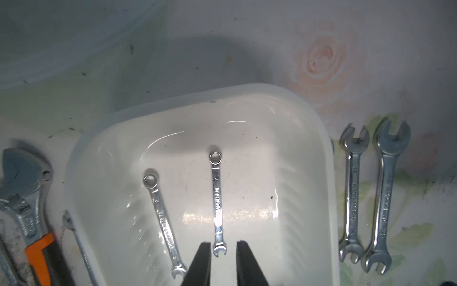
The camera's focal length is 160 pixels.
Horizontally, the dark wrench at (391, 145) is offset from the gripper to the right.
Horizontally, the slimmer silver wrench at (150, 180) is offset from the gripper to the left.
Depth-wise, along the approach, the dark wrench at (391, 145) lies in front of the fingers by 0.091 metres.
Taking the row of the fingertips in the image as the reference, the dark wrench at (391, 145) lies above it.
